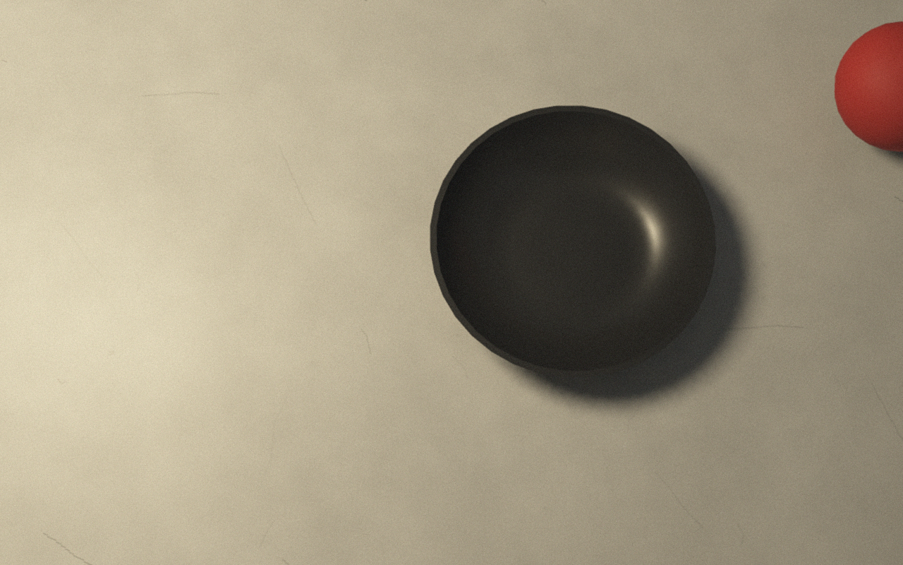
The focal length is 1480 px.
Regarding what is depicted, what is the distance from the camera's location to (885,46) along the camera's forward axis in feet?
2.200

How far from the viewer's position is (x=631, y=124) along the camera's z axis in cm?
68.7

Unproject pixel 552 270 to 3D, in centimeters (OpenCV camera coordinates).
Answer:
(4.7, -0.5, 69.0)

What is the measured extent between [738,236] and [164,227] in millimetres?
270

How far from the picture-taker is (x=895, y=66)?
0.665m

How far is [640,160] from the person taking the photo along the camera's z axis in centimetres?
69.4

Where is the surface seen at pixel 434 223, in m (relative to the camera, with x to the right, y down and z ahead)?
(-0.008, -0.027, 0.673)

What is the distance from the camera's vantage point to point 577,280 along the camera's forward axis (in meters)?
0.689

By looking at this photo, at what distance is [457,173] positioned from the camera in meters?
0.681

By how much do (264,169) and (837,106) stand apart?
272 millimetres

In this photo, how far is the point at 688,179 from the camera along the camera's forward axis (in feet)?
2.233

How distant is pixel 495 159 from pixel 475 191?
0.018 meters

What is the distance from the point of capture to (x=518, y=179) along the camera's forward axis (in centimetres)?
70.0

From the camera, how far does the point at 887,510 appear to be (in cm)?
66.3

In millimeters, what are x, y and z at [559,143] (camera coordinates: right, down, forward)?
(51, -65, 698)

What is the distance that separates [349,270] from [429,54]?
11.6 cm

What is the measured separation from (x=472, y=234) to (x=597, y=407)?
98 millimetres

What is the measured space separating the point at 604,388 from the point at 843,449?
4.35 inches
